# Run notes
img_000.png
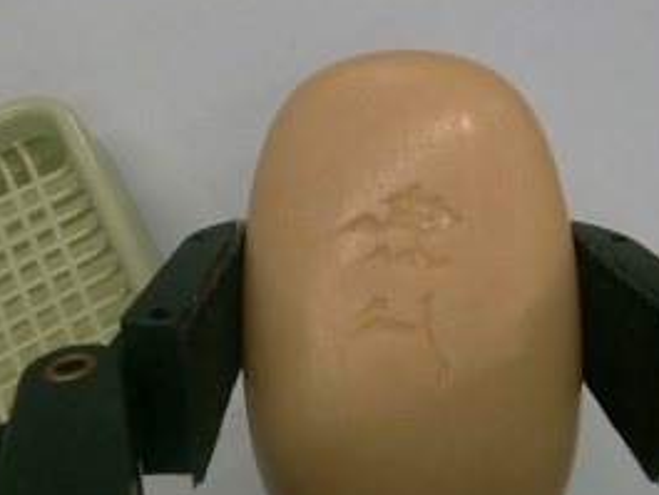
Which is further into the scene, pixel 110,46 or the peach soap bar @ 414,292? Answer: Pixel 110,46
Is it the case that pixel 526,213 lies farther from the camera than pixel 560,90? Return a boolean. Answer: False
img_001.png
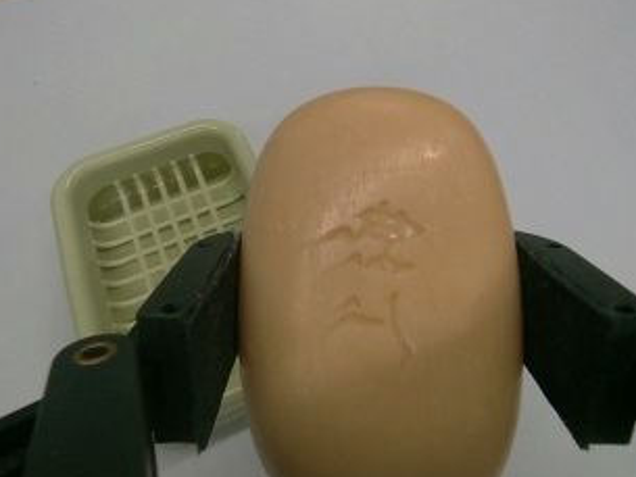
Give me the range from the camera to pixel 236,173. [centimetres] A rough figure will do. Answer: Roughly 20 cm
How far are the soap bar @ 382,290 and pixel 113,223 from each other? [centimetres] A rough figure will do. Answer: Roughly 16 cm
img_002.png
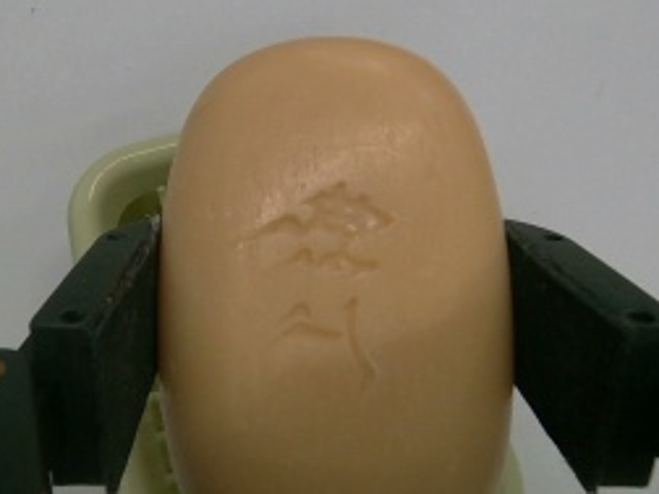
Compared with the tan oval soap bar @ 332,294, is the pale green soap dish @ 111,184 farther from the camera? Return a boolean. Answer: True
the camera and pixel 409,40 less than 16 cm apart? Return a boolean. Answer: False
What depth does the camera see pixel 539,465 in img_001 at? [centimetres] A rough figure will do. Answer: Roughly 17 cm
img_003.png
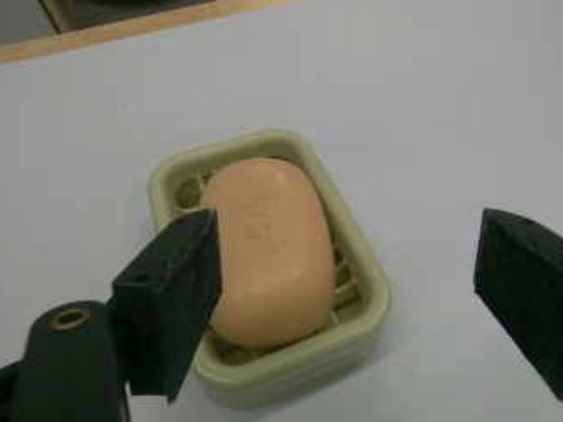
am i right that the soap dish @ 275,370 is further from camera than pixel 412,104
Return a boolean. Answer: False
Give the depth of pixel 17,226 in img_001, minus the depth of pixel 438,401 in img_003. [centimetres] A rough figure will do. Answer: 6 cm
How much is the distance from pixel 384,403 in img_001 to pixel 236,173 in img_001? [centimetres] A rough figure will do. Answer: Roughly 15 cm
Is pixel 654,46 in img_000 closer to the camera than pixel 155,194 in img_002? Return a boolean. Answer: False
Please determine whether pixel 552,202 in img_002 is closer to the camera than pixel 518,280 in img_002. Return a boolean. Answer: False
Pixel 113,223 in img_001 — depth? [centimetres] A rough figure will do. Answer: Roughly 20 cm
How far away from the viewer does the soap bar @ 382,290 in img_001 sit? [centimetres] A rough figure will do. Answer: Roughly 8 cm
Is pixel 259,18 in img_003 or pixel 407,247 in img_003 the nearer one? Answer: Pixel 407,247 in img_003
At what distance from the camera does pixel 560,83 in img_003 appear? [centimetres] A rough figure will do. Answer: Roughly 27 cm
